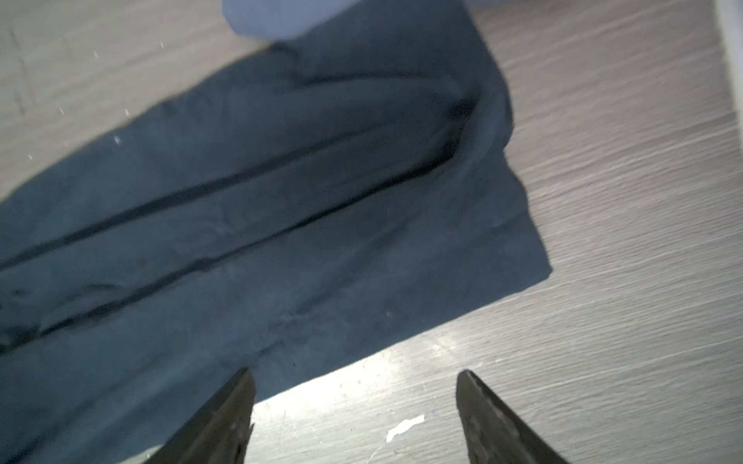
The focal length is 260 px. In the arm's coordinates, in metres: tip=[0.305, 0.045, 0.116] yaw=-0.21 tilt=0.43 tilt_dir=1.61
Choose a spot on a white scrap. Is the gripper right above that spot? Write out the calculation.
White scrap: at (408, 422)
Where the gripper would land: (370, 297)
Gap right in the image ≈ 0.030 m
Gap up in the image ≈ -0.095 m
Image right, in the arm's axes = (cos(yaw), sin(yaw)) = (cos(-0.21), sin(-0.21)) = (0.978, -0.208)
Image up, in the arm's axes = (-sin(yaw), cos(yaw)) = (0.208, 0.978)
Move = gap right * image right + gap up * image up = 0.030 * (0.978, -0.208) + (-0.095) * (0.208, 0.978) = (0.010, -0.099) m
Target = tip + move = (0.305, 0.045) + (0.010, -0.099) = (0.315, -0.054) m
Length of the move = sqrt(0.010^2 + (-0.099)^2) = 0.100 m
Lined up (within 0.02 m)? 0.100 >= 0.02, so no
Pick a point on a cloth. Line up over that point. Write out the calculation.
Cloth: at (300, 215)
Where the gripper would land: (370, 297)
Gap right in the image ≈ -0.052 m
Gap up in the image ≈ 0.058 m
Image right, in the arm's axes = (cos(yaw), sin(yaw)) = (cos(-0.21), sin(-0.21)) = (0.978, -0.208)
Image up, in the arm's axes = (-sin(yaw), cos(yaw)) = (0.208, 0.978)
Move = gap right * image right + gap up * image up = -0.052 * (0.978, -0.208) + 0.058 * (0.208, 0.978) = (-0.039, 0.068) m
Target = tip + move = (0.305, 0.045) + (-0.039, 0.068) = (0.266, 0.113) m
Length of the move = sqrt((-0.039)^2 + 0.068^2) = 0.078 m
Lined up before the move (within 0.02 m)? 0.078 >= 0.02, so no
